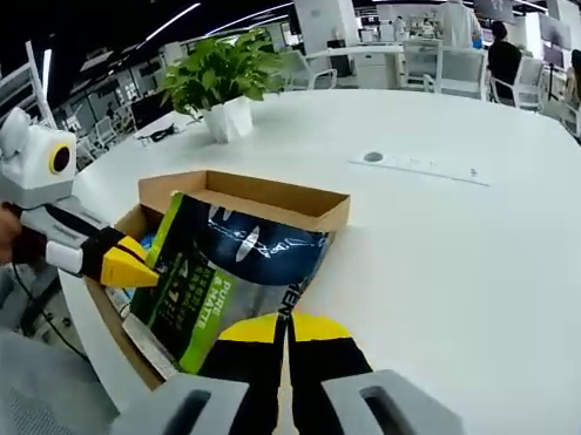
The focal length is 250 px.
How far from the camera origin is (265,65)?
0.62m

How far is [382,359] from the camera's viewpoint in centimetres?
20.3

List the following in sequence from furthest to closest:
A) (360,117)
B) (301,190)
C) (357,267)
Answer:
(360,117)
(301,190)
(357,267)

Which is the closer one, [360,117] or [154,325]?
[154,325]

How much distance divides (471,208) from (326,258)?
9.70 inches

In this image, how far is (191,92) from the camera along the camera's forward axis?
1.977 ft

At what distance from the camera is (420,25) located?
144.23 inches

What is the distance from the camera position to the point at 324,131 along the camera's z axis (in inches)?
24.84

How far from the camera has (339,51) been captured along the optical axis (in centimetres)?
294.5

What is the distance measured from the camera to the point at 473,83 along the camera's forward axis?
4.490 feet

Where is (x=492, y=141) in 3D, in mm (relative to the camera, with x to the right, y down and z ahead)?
(500, -179, 436)

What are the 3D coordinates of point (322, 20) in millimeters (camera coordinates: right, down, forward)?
(746, -4380, 4198)

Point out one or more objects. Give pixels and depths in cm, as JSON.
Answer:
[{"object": "pouch", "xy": [230, 274], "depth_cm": 15.4}, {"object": "table", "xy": [471, 257], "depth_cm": 25.5}, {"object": "plant", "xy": [218, 75], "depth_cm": 57.5}]

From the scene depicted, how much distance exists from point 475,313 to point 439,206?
18.3cm

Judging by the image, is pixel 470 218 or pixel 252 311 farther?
pixel 470 218

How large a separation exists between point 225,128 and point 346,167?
1.352ft

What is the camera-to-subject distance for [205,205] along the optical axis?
182 millimetres

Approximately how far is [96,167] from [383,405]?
1.58 meters
